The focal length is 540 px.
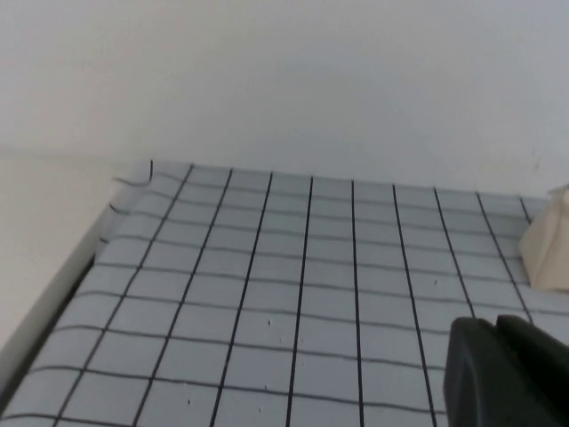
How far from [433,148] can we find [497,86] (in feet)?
0.305

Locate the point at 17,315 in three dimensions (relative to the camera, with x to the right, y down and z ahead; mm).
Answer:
(-209, 75, 430)

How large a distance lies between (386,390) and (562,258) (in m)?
0.212

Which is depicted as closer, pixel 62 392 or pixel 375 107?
pixel 62 392

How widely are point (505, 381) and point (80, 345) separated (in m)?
0.378

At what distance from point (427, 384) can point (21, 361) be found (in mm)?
304

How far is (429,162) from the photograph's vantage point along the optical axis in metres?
0.638

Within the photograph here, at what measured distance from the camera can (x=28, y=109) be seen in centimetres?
64.0

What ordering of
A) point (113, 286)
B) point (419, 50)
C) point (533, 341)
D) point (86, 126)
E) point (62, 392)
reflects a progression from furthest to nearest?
point (86, 126) → point (419, 50) → point (113, 286) → point (62, 392) → point (533, 341)

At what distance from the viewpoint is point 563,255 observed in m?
0.473

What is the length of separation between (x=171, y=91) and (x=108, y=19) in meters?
0.097

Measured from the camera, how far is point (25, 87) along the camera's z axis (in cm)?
62.5

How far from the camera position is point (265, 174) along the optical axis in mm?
658

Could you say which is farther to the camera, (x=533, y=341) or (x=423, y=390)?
(x=423, y=390)

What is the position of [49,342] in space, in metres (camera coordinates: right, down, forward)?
(-0.175, 0.092, 0.408)

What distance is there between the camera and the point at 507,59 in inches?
22.24

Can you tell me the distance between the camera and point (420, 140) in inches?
24.55

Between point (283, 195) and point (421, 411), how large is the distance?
0.310m

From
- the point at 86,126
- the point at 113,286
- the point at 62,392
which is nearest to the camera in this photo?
the point at 62,392

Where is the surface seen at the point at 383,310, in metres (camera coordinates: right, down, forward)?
(0.087, 0.077, 0.458)

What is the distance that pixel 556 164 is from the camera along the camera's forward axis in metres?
0.627

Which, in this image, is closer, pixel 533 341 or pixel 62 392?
pixel 533 341

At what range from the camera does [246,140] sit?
0.640 metres
